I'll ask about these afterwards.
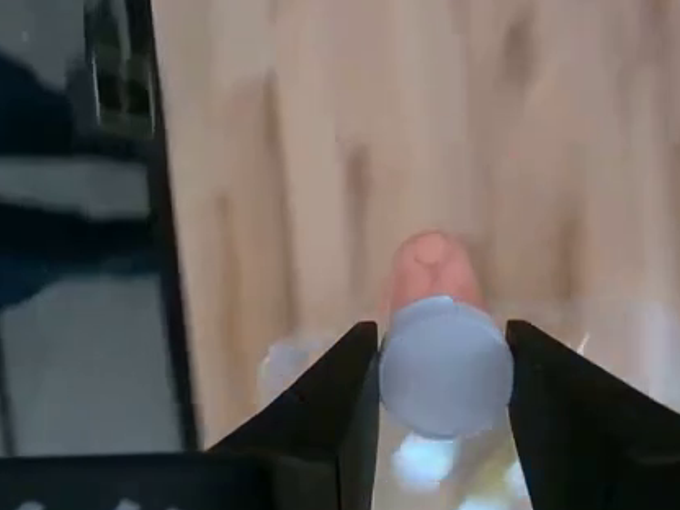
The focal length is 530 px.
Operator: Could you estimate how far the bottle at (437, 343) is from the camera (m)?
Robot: The camera is 0.097 m from the bottle at (437, 343).
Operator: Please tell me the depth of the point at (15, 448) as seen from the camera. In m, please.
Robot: Close to 1.762 m.
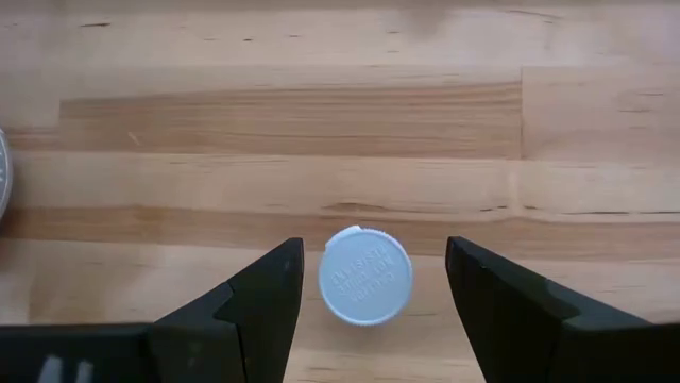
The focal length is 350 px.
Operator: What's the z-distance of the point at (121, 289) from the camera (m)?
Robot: 0.162 m, roughly.
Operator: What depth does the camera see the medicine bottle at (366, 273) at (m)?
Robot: Somewhere near 0.095 m.
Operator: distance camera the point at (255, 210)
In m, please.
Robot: Its depth is about 0.163 m.
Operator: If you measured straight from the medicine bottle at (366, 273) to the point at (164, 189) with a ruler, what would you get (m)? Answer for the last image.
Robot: About 0.120 m.
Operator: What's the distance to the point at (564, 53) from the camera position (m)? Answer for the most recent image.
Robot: That's 0.162 m.
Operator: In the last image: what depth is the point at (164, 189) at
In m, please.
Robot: It's roughly 0.166 m from the lens.
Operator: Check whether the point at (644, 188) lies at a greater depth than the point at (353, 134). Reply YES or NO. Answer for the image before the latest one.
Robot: NO
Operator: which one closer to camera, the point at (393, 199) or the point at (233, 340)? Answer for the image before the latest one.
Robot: The point at (393, 199), by the look of it.
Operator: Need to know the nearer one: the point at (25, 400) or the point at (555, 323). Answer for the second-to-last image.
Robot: The point at (555, 323) is nearer the lens.
